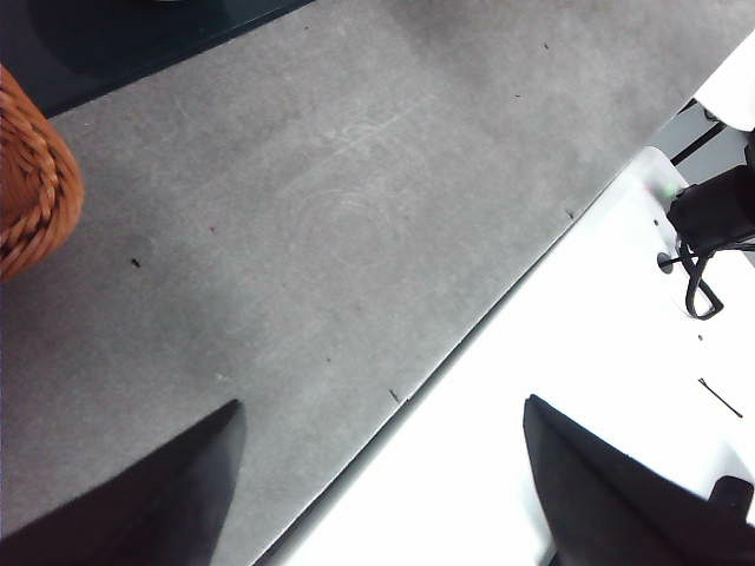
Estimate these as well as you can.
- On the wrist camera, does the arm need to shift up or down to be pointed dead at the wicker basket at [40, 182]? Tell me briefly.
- In the picture, up.
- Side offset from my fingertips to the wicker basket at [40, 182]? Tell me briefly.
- Roughly 135 mm to the left for the wicker basket at [40, 182].
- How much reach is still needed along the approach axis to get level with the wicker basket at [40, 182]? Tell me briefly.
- About 104 mm.
